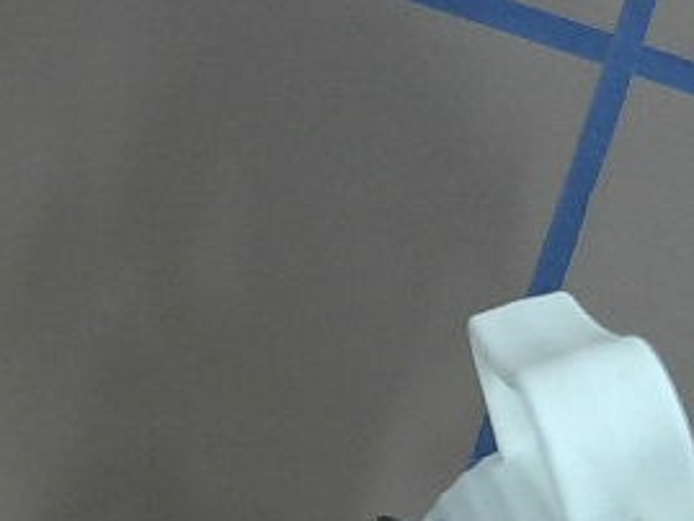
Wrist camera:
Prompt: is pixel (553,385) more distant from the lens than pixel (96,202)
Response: no

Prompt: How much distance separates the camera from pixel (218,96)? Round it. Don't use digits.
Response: thirty-eight centimetres

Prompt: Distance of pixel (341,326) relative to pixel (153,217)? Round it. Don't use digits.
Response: seven centimetres

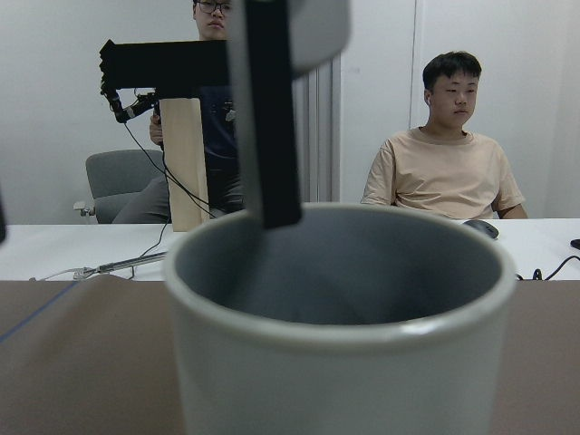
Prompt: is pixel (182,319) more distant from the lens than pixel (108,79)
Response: no

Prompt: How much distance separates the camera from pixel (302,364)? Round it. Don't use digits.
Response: seven centimetres

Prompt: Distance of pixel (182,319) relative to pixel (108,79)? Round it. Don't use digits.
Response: one hundred twenty-seven centimetres

